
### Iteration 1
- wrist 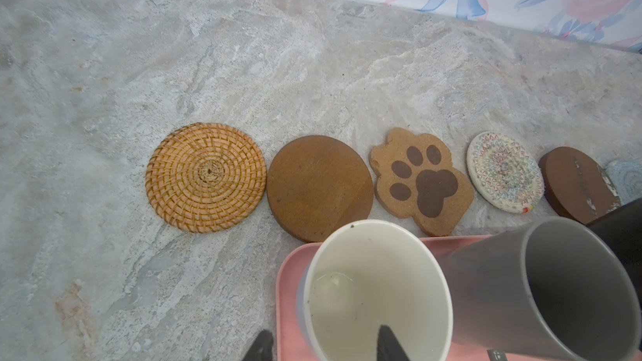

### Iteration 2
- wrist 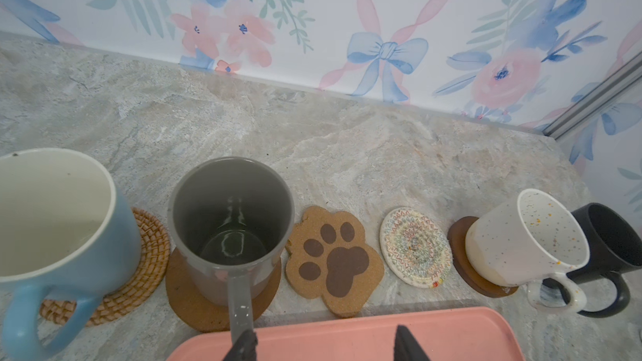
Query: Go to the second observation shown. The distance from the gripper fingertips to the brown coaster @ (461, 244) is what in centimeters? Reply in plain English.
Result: Close to 33.4 cm.
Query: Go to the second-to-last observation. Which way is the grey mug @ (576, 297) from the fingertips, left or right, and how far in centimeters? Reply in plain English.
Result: 18.2 cm to the right, roughly.
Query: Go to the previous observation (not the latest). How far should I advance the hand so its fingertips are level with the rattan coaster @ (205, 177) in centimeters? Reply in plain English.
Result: About 16.7 cm.
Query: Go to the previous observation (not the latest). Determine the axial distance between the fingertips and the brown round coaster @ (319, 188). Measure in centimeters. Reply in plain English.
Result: 17.5 cm.
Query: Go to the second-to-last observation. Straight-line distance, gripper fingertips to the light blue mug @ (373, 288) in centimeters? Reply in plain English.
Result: Something like 13.1 cm.
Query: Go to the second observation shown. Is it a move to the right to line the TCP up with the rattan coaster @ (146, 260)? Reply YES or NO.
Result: NO
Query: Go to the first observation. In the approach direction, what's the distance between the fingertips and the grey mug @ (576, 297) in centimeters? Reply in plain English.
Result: I'd say 7.1 cm.
